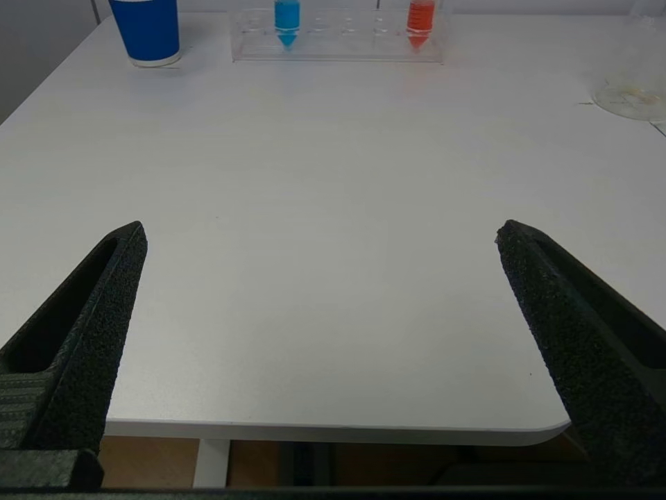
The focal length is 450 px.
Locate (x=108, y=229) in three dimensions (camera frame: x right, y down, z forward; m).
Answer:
(-0.157, -0.014, 0.298)

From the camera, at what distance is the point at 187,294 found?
0.26 meters

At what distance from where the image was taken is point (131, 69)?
49.5 cm

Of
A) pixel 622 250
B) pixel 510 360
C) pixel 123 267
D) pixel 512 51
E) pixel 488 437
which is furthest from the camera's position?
pixel 512 51

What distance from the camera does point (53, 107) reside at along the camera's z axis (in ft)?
1.38

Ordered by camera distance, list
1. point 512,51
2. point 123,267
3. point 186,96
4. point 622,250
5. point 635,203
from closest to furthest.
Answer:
point 123,267 → point 622,250 → point 635,203 → point 186,96 → point 512,51

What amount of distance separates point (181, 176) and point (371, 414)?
233mm

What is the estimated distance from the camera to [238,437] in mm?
219

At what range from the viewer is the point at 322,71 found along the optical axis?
501 mm

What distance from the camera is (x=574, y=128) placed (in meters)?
0.43

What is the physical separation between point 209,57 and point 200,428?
0.45 metres

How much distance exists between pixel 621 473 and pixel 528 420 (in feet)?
0.52

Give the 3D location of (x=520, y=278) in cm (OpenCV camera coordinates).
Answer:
(4.6, 0.7, 11.5)

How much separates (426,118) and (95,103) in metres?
0.33

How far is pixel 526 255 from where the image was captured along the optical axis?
4.44 inches

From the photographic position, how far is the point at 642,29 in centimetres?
53.9

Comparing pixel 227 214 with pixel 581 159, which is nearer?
pixel 227 214

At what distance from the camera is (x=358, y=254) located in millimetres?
296

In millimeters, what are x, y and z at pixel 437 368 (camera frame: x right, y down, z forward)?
(54, 62, 241)

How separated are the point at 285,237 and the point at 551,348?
0.22 meters

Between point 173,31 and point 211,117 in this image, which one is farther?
point 173,31

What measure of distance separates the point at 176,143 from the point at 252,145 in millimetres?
68

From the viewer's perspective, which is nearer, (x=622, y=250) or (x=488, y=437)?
(x=488, y=437)
